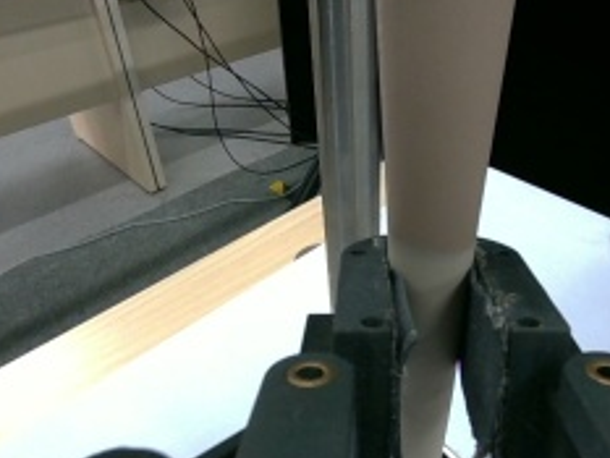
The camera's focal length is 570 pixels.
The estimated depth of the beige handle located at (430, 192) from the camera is 0.079 metres.
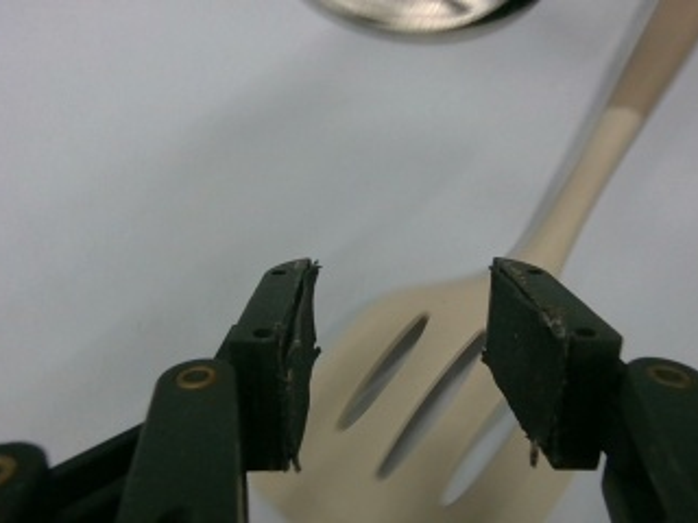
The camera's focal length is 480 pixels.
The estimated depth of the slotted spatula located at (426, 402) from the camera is 0.157 metres.
